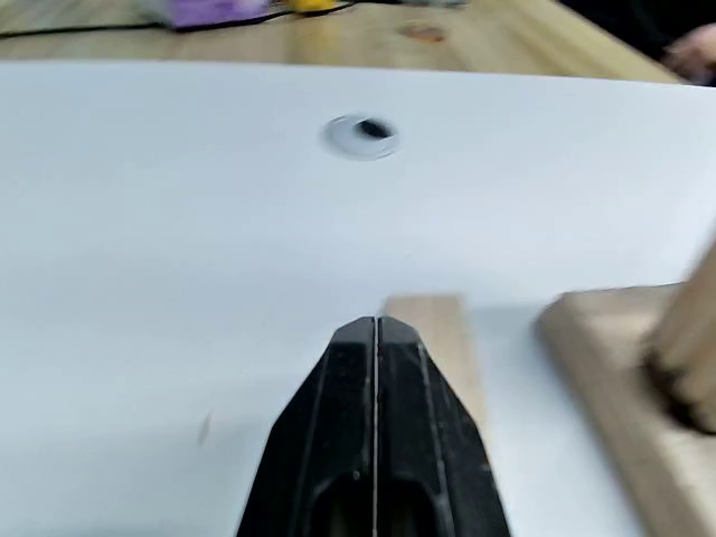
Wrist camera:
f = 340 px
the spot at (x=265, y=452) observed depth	5.9cm
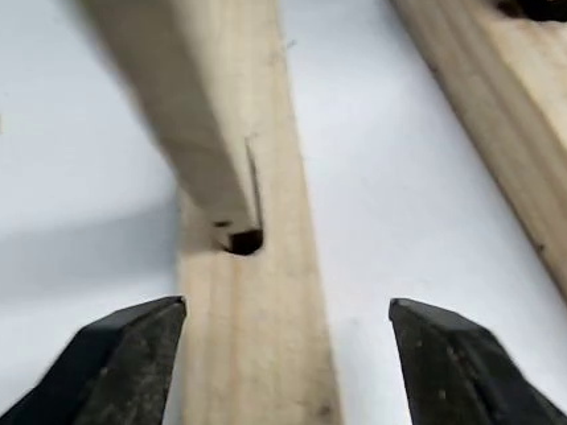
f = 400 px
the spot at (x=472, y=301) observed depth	12.2cm
